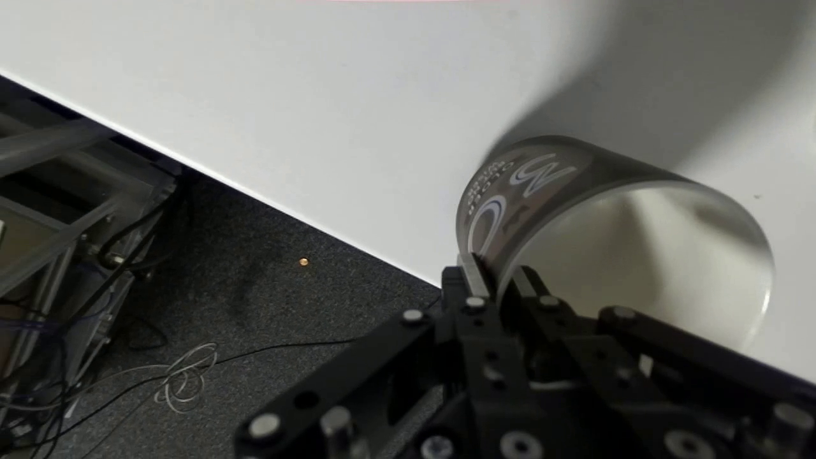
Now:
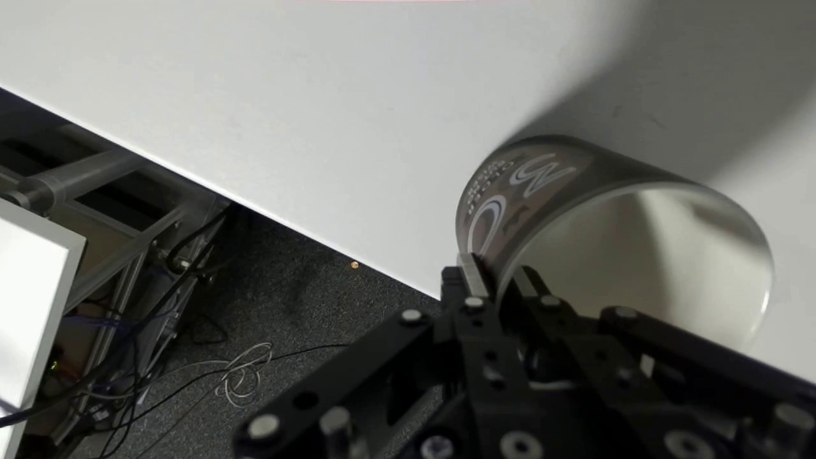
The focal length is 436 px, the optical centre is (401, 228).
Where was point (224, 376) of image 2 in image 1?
[164, 381]
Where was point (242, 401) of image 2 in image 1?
[185, 408]
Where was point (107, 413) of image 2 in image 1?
[29, 427]
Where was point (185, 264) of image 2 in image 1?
[119, 260]
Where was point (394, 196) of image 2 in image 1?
[346, 158]
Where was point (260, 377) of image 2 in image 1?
[204, 382]
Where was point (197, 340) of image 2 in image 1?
[134, 345]
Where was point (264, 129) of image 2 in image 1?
[209, 84]
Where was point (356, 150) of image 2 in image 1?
[307, 108]
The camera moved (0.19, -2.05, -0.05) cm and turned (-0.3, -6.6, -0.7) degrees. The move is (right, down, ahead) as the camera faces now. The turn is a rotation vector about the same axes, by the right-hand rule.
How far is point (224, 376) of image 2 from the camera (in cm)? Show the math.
In image 1: (164, 381)
Lens distortion: small
Without the rotation = (164, 381) rotated by (0.3, 6.6, 0.7) degrees = (224, 368)
Disparity in y = 368 - 376 = -8 px, too small to triangulate
Depth by eye ~ 143.2 cm
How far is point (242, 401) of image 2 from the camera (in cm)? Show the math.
In image 1: (185, 408)
Lens distortion: small
Without the rotation = (185, 408) rotated by (0.3, 6.6, 0.7) degrees = (243, 395)
Disparity in y = 395 - 401 = -6 px, too small to triangulate
Depth by eye ~ 148.0 cm
